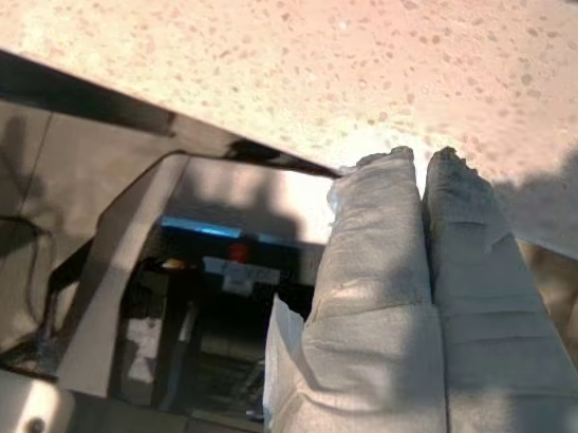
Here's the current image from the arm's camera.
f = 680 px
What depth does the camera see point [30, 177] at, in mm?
1348 mm
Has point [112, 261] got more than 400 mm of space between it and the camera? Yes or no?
Yes
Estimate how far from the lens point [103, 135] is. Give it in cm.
131 cm
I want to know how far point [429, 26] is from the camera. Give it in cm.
29 cm
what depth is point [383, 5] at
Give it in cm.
30 cm
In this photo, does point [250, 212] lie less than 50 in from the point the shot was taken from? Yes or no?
Yes
